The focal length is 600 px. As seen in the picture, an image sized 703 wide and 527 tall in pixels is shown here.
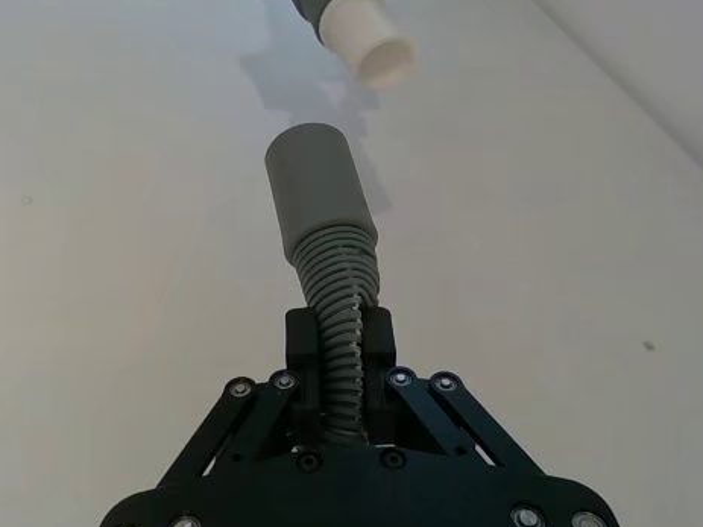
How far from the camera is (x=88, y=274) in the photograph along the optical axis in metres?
0.279

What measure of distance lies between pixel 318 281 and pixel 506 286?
0.200 metres

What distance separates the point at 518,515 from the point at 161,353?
18.8 centimetres

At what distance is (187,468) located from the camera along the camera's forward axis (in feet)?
0.425

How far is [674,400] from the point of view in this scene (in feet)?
1.030

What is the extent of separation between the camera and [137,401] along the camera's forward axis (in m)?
0.240

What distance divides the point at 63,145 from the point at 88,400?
0.554ft

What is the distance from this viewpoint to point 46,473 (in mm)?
210

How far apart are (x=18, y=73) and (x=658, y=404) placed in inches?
16.49

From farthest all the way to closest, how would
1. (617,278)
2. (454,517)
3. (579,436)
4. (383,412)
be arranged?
(617,278), (579,436), (383,412), (454,517)

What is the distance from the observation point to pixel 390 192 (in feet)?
1.246

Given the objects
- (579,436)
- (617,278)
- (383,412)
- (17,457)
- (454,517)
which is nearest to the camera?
(454,517)

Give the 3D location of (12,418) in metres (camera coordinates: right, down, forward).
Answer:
(-0.131, 0.060, 0.222)

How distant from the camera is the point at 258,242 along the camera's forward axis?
316 millimetres

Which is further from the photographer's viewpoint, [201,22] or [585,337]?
[201,22]

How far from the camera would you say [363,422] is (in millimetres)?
153

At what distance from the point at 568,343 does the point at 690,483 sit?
82mm

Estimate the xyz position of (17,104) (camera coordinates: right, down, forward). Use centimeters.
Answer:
(-20.3, -9.7, 34.8)

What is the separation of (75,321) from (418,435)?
0.182 metres

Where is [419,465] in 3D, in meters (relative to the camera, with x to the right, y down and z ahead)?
(0.013, 0.040, 0.119)

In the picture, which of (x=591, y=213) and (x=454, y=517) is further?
(x=591, y=213)

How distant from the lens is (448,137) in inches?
16.99

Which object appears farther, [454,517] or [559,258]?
[559,258]
